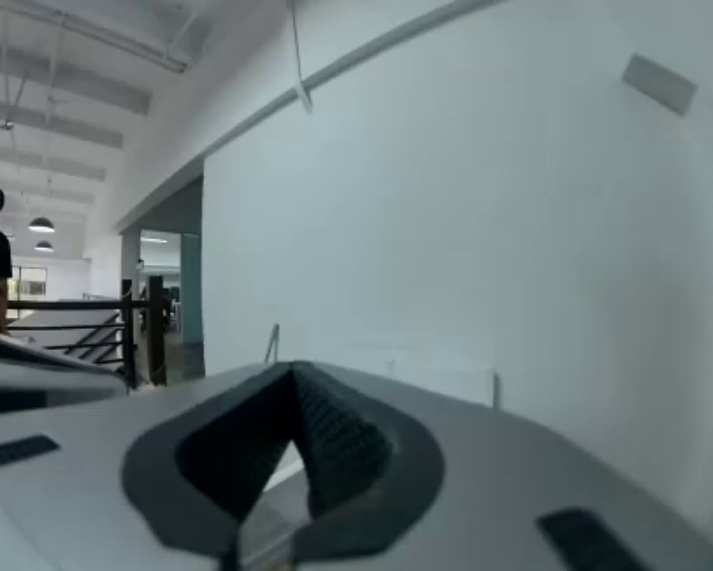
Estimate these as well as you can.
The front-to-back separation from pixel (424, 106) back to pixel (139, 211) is 1.554 m.
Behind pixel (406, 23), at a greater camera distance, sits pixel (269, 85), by 0.356 m.
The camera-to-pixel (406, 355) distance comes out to 0.938 m.
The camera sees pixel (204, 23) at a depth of 1.327 m.
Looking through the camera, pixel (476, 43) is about 0.699 m away.
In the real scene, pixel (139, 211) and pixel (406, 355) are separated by 3.222 m, point to point.
